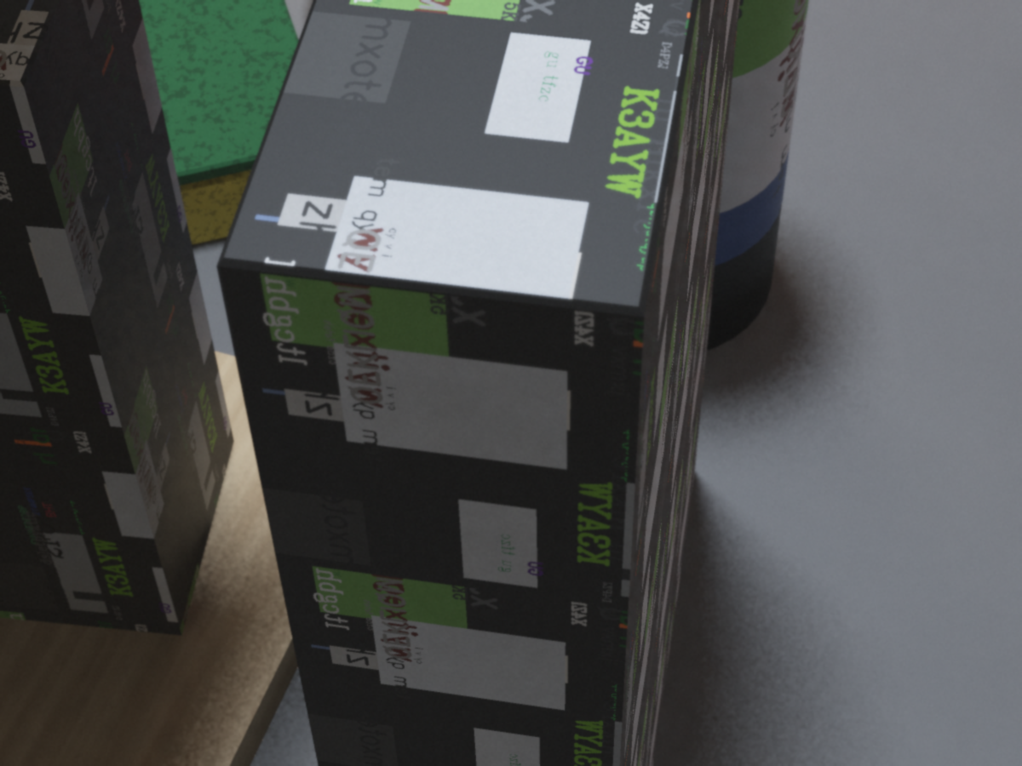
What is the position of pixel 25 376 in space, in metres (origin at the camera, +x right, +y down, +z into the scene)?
(-0.112, -0.001, 0.442)

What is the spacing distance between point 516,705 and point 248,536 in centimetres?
26.4

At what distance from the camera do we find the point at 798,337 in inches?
24.01

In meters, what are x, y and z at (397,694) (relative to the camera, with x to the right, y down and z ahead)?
(-0.018, 0.048, 0.298)

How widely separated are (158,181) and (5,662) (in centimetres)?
14.6

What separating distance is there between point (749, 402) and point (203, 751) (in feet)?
0.655

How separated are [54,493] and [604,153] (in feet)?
0.918

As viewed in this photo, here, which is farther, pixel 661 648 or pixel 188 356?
pixel 188 356

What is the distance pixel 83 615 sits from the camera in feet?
1.720

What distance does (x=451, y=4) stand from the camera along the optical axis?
25.2cm

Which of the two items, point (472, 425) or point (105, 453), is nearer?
point (472, 425)

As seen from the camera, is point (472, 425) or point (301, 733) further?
point (301, 733)

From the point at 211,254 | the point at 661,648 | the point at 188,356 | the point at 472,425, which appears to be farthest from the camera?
the point at 211,254

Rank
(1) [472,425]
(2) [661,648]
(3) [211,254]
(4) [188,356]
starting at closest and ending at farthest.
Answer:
1. (1) [472,425]
2. (2) [661,648]
3. (4) [188,356]
4. (3) [211,254]

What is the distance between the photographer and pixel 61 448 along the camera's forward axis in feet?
1.519

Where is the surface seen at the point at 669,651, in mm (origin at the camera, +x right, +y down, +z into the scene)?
(44, 75, 539)

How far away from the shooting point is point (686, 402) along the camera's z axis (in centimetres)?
40.9

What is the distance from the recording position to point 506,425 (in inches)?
9.42

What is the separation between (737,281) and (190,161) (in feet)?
0.585

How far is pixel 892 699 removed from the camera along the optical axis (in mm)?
528

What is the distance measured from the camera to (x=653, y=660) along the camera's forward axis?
407 millimetres

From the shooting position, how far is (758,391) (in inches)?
23.48

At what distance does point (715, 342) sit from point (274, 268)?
392mm
